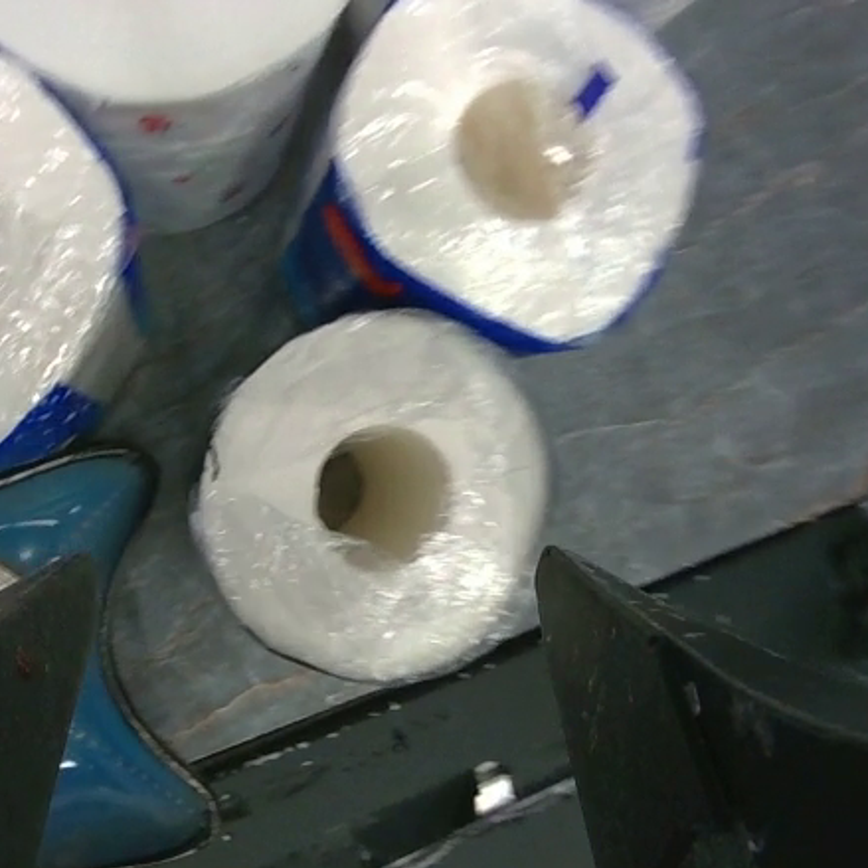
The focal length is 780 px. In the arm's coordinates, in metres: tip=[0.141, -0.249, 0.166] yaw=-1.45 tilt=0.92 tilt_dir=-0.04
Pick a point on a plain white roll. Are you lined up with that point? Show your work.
Plain white roll: pixel (186, 87)
Spot straight below the gripper: (276, 554)
Error right in the picture: about -0.023 m
Error up in the picture: about 0.116 m
Picture right, in the arm's axes = (cos(yaw), sin(yaw)) = (cos(-1.45), sin(-1.45)) = (0.121, -0.993)
Picture up, in the arm's axes = (-sin(yaw), cos(yaw)) = (0.993, 0.121)
Move = error right * picture right + error up * picture up = -0.023 * (0.121, -0.993) + 0.116 * (0.993, 0.121) = (0.112, 0.037) m
Goal = tip + move = (0.141, -0.249) + (0.112, 0.037) = (0.253, -0.212) m
Length of the move = sqrt(0.112^2 + 0.037^2) = 0.118 m
Lined up (within 0.02 m)? 0.118 >= 0.02, so no
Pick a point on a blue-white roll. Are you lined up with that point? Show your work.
Blue-white roll: pixel (503, 188)
Spot straight below the gripper: (276, 554)
Error right in the picture: about 0.062 m
Error up in the picture: about 0.098 m
Picture right, in the arm's axes = (cos(yaw), sin(yaw)) = (cos(-1.45), sin(-1.45)) = (0.121, -0.993)
Picture up, in the arm's axes = (-sin(yaw), cos(yaw)) = (0.993, 0.121)
Move = error right * picture right + error up * picture up = 0.062 * (0.121, -0.993) + 0.098 * (0.993, 0.121) = (0.105, -0.050) m
Goal = tip + move = (0.141, -0.249) + (0.105, -0.050) = (0.246, -0.299) m
Length of the move = sqrt(0.105^2 + (-0.050)^2) = 0.116 m
Lined up (within 0.02 m)? 0.116 >= 0.02, so no
